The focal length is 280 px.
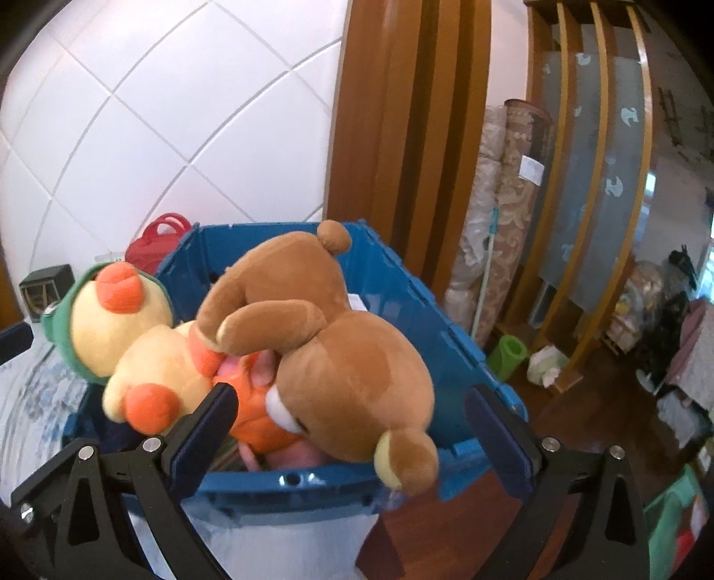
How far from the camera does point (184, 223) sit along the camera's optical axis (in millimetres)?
670

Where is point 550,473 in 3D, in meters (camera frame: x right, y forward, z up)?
(0.054, 0.049, -0.046)

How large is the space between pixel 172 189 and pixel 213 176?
0.454 feet

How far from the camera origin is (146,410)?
5.10 inches

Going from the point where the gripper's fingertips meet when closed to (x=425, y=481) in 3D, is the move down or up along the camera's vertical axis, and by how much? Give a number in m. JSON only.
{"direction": "down", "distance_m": 0.055}

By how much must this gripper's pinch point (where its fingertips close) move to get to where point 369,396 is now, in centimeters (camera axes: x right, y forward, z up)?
(0.8, 0.6, -1.1)

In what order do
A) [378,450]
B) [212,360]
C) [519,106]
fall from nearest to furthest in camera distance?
[378,450] → [212,360] → [519,106]

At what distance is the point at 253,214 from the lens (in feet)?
2.631

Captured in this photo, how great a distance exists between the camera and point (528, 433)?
0.067 meters

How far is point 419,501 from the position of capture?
0.969 m

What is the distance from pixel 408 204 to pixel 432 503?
4.041 ft

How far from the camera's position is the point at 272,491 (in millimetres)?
142

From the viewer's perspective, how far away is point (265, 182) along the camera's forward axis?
2.498ft

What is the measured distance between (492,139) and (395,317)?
0.831 m

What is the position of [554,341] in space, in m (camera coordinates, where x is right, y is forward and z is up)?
(0.976, 1.047, -0.183)

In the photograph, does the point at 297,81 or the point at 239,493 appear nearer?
the point at 239,493

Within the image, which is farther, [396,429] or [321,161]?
[321,161]

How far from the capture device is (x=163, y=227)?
669 mm

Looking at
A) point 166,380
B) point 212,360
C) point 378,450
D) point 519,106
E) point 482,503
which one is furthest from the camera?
point 482,503

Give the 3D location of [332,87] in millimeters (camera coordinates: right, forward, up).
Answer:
(-57, 651, 667)

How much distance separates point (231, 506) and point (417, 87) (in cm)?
94.8

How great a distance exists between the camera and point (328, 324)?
0.556 ft

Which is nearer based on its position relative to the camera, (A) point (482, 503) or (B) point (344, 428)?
(B) point (344, 428)

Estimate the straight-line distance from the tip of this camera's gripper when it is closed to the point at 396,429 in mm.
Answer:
38

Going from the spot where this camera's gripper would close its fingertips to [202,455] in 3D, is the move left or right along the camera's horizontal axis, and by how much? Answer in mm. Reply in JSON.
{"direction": "left", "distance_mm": 52}

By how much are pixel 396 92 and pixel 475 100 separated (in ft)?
0.947

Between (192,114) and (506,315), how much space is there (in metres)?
1.514
